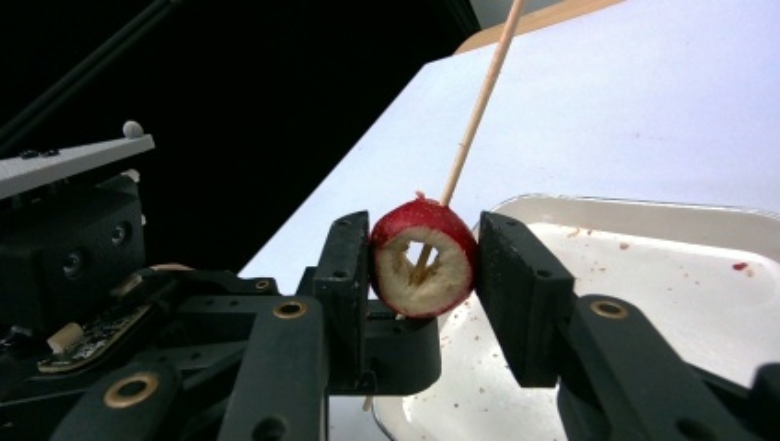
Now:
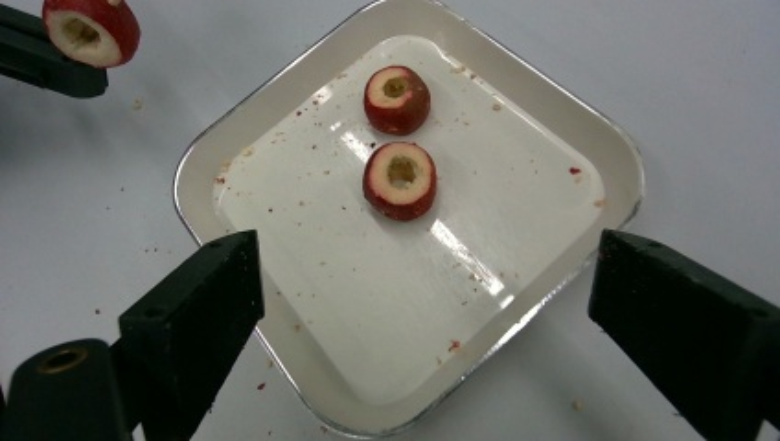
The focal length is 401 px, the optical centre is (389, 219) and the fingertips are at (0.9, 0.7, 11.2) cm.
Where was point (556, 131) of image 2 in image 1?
[695, 241]
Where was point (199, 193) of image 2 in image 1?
[393, 407]
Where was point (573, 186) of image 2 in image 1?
[748, 281]
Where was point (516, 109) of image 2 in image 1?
[643, 240]
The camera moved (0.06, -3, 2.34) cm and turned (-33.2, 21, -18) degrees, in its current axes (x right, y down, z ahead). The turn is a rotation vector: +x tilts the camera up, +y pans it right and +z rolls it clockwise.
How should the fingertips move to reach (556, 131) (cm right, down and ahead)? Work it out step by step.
In image 1: (695, 241)
Lens distortion: small
Without the rotation = (695, 241) rotated by (33.2, -21, 18) degrees = (536, 77)
Disparity in y = 77 - 131 = -54 px
Pixels from centre = 77 - 219 = -142 px
Depth = (focal length * move down - pixels from centre * move ahead) / disparity = (401 * (-3) - (-142) * 2.34) / (-54) = (-1203 - (-332.28)) / (-54) = -870.72 / (-54) = 16.1 cm
Right of the camera = (x - centre x) * depth / focal length = (556 - 389) * 16.1 / 401 = 6.7 cm
Down from the camera = (y - centre y) * depth / focal length = (131 - 219) * 16.1 / 401 = -3.5 cm
Offset = (right, down, depth) - fingertips = (6.7, -3.5, 16.1) - (0.9, 0.7, 11.2) = (5.8, -4.2, 4.9) cm
Would the fingertips close on that exact spot? no
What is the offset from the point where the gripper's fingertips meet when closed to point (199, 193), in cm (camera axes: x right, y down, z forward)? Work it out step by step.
In image 1: (393, 407)
Lens distortion: small
Without the rotation = (393, 407) rotated by (33.2, -21, 18) degrees = (221, 136)
Disparity in y = 136 - 193 = -57 px
Pixels from centre = 136 - 219 = -83 px
Depth = (focal length * move down - pixels from centre * move ahead) / disparity = (401 * (-3) - (-83) * 2.34) / (-57) = (-1203 - (-194.22)) / (-57) = -1008.78 / (-57) = 17.7 cm
Right of the camera = (x - centre x) * depth / focal length = (199 - 389) * 17.7 / 401 = -8.4 cm
Down from the camera = (y - centre y) * depth / focal length = (193 - 219) * 17.7 / 401 = -1.1 cm
Offset = (right, down, depth) - fingertips = (-8.4, -1.1, 17.7) - (0.9, 0.7, 11.2) = (-9.3, -1.8, 6.5) cm
Would the fingertips close on that exact spot? no
